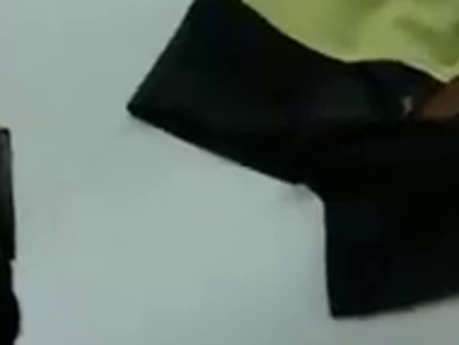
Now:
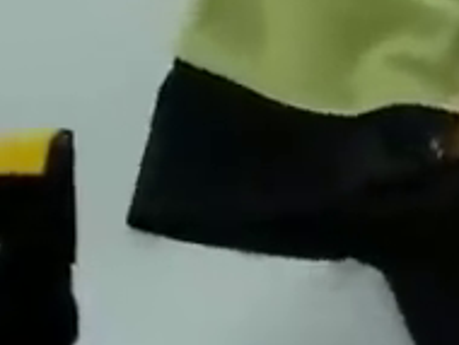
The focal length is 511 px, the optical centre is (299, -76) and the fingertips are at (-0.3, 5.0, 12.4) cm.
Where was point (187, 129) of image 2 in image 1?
[202, 41]
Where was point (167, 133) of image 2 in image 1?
[185, 42]
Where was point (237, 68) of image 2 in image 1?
out of view
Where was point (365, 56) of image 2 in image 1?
[375, 12]
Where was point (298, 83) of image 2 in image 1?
[308, 22]
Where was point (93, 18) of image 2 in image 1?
out of view
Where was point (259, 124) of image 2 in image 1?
[264, 49]
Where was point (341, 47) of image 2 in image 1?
out of view
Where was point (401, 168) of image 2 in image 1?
[369, 116]
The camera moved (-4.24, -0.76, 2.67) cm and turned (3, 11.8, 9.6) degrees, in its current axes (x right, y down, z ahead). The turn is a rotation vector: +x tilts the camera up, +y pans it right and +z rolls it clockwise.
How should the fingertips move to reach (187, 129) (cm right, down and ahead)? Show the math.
Match in image 1: (202, 41)
Lens distortion: too large to triangulate
Estimated depth ≈ 24.3 cm
Right of the camera ≈ -5.8 cm
Down from the camera ≈ 10.5 cm
From the fingertips = (right, down, depth) − fingertips = (-5.8, 10.5, 24.3) − (-0.3, 5.0, 12.4) = (-5.5, 5.5, 11.9) cm
Is that point where the fingertips would close? no
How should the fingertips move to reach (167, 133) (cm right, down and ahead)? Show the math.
Match in image 1: (185, 42)
Lens distortion: too large to triangulate
Estimated depth ≈ 24.1 cm
Right of the camera ≈ -6.8 cm
Down from the camera ≈ 10.8 cm
From the fingertips = (right, down, depth) − fingertips = (-6.8, 10.8, 24.1) − (-0.3, 5.0, 12.4) = (-6.5, 5.8, 11.7) cm
Is that point where the fingertips would close? no
